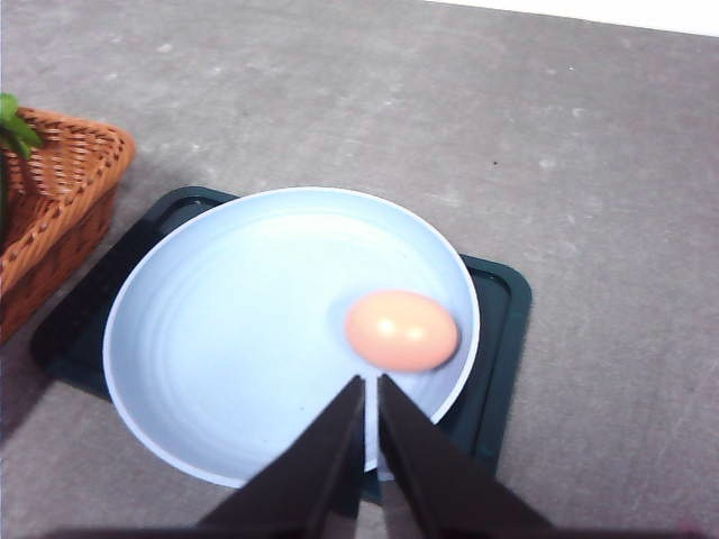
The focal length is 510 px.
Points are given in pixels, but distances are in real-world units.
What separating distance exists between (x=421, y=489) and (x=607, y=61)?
0.545 metres

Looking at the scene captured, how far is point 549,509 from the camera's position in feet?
0.780

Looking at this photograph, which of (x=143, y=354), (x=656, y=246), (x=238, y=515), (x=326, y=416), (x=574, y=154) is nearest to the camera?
(x=238, y=515)

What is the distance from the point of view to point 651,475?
0.247m

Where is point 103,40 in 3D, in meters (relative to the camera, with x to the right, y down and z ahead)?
(-0.284, -0.244, 0.547)

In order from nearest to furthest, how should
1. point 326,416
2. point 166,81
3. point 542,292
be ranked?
point 326,416 < point 542,292 < point 166,81

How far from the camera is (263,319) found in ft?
0.983

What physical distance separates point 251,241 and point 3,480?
17.9 centimetres

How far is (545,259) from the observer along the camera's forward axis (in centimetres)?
33.8

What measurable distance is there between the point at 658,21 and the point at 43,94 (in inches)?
24.74

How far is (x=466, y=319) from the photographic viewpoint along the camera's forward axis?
27.4 centimetres

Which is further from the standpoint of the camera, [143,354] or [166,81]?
[166,81]

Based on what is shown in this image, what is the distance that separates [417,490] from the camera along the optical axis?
73 millimetres

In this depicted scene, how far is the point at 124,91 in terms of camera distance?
0.481 metres

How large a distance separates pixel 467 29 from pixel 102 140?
39.7 centimetres

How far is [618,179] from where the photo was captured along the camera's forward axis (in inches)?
15.35

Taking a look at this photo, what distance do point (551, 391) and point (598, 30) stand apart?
448 mm

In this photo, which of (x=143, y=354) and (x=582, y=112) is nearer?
(x=143, y=354)

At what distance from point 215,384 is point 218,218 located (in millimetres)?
110

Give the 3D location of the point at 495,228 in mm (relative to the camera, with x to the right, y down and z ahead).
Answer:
(89, -28, 357)

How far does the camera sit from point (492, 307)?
31.0 centimetres

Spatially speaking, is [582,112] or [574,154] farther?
[582,112]

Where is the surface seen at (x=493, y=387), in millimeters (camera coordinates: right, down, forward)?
(66, 64, 271)
